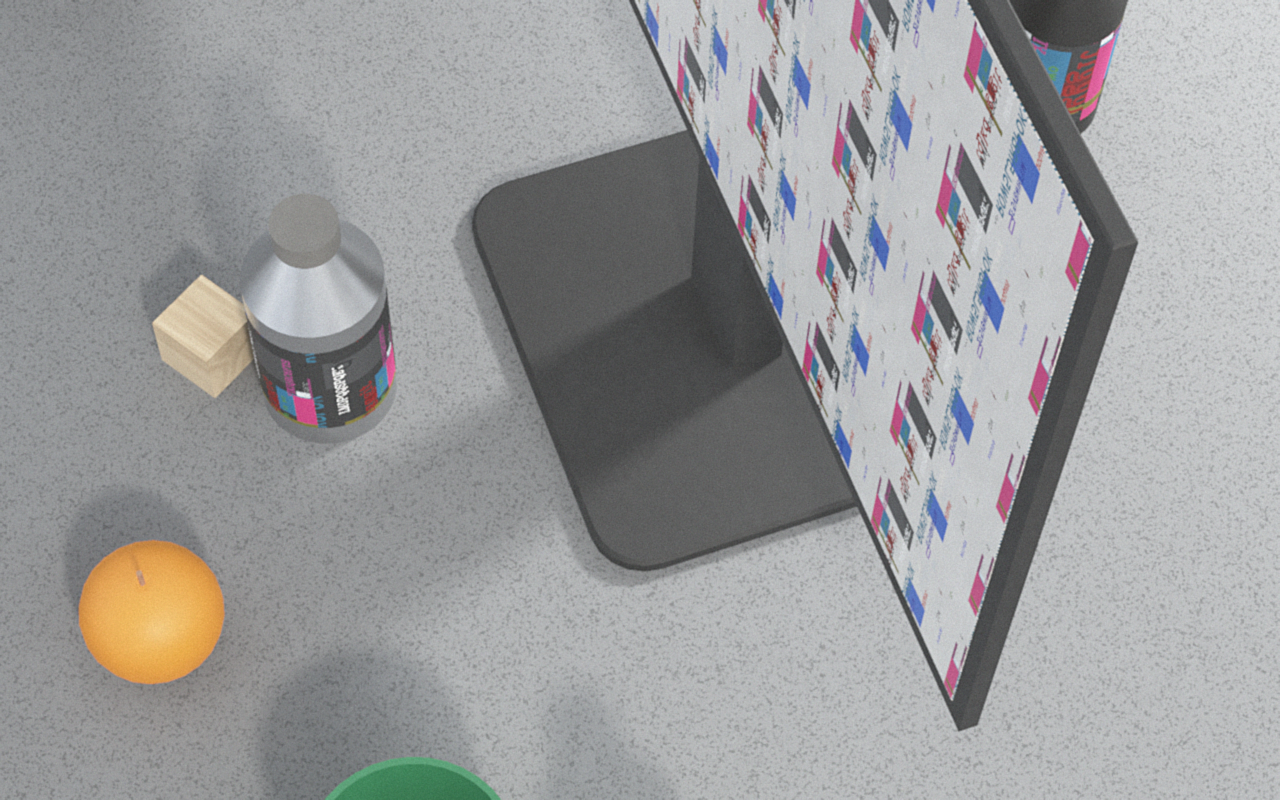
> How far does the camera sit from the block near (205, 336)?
Approximately 1.24 meters.
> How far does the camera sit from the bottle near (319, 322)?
Approximately 1.16 meters.
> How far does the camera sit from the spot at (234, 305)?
Approximately 1.25 meters.
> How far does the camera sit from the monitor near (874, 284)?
Approximately 0.96 meters.
